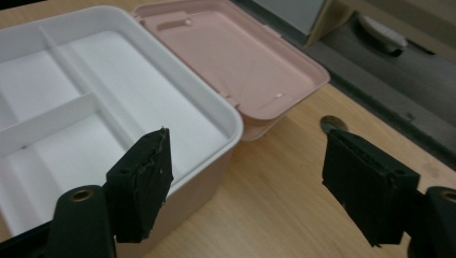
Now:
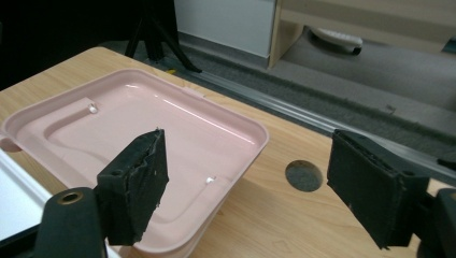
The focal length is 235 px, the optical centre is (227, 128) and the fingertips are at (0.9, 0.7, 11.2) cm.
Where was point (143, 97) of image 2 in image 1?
[226, 26]
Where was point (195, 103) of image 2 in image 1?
[269, 41]
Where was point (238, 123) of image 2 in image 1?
[302, 64]
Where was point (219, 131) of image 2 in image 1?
[285, 66]
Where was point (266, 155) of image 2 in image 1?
[307, 104]
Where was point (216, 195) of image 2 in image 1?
[284, 105]
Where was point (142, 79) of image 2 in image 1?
[227, 10]
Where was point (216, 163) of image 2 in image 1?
[284, 86]
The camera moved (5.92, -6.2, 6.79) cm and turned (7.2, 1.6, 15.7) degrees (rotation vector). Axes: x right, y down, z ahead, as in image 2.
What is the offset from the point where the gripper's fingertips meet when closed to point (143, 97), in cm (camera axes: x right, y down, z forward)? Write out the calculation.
Match in image 1: (226, 26)
Lens distortion: small
Corrected for the turn = (226, 26) rotated by (-7.2, -1.6, -15.7) degrees = (197, 64)
Disparity in x = 197 - 143 = 54 px
Pixels from centre = 197 - 227 = -30 px
Depth = (focal length · move right - pixels from centre · move ahead) / disparity = (235 · 5.92 - (-30) · 6.79) / 54 = (1391.2 - (-203.7)) / 54 = 1594.9 / 54 = 29.5 cm
Right of the camera ≈ -10.6 cm
Down from the camera ≈ -4.0 cm
From the fingertips = (right, down, depth) - fingertips = (-10.6, -4.0, 29.5) - (0.9, 0.7, 11.2) = (-11.5, -4.7, 18.3) cm
Would closing now pinch that exact spot? no
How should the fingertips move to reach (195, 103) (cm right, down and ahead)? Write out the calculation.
Match in image 1: (269, 41)
Lens distortion: small
Corrected for the turn = (269, 41) rotated by (-7.2, -1.6, -15.7) degrees = (241, 66)
Disparity in x = 241 - 195 = 46 px
Pixels from centre = 241 - 227 = 14 px
Depth = (focal length · move right - pixels from centre · move ahead) / disparity = (235 · 5.92 - 14 · 6.79) / 46 = (1391.2 - 95.06) / 46 = 1296.14 / 46 = 28.2 cm
Right of the camera = (x - centre x) · depth / focal length = (195 - 227) · 28.2 / 235 = -3.8 cm
Down from the camera = (y - centre y) · depth / focal length = (103 - 128) · 28.2 / 235 = -3.0 cm
From the fingertips = (right, down, depth) - fingertips = (-3.8, -3.0, 28.2) - (0.9, 0.7, 11.2) = (-4.7, -3.7, 17.0) cm
Would closing now pinch that exact spot? no
